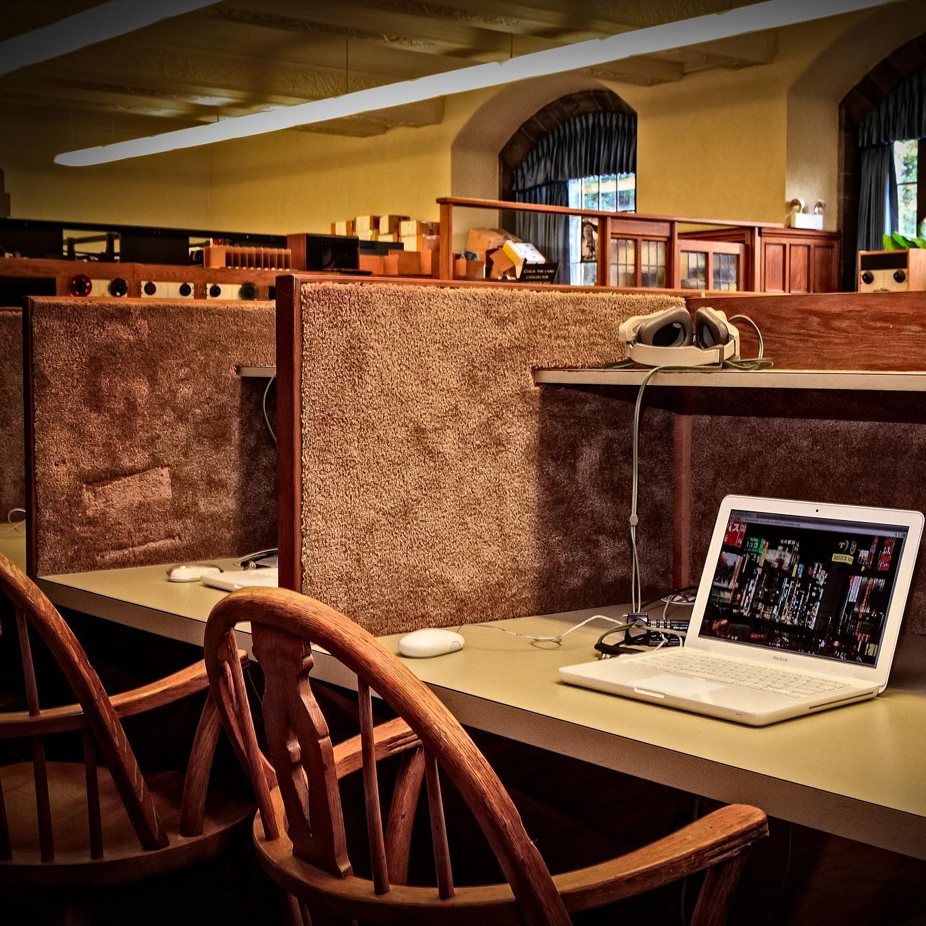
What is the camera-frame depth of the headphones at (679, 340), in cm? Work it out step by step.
Edges: (618, 337), (738, 334)
Physical size across the line of sight ~ 15.4 cm
Size in the image = sqrt((738 - 618)**2 + (337 - 334)**2) = 120 px
Focal length ~ 1230 px
Depth = focal length * physical size / size in the image = 1230 * 15.4 / 120 = 157.8 cm
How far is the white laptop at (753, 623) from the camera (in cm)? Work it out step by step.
Edges: (558, 671), (891, 671)
Physical size across the line of sight ~ 36.4 cm
Size in the image = 891 - 558 = 333 px
Depth = focal length * physical size / size in the image = 1230 * 36.4 / 333 = 134.5 cm
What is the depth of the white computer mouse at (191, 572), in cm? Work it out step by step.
Edges: (167, 574), (221, 570)
Physical size across the line of sight ~ 8.5 cm
Size in the image = sqrt((221 - 167)**2 + (574 - 570)**2) = 54 px
Depth = focal length * physical size / size in the image = 1230 * 8.5 / 54 = 193.6 cm
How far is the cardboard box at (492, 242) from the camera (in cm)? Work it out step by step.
Edges: (467, 236), (520, 240)
Physical size across the line of sight ~ 40.5 cm
Size in the image = sqrt((520 - 467)**2 + (240 - 236)**2) = 53 px
Depth = focal length * physical size / size in the image = 1230 * 40.5 / 53 = 939.9 cm
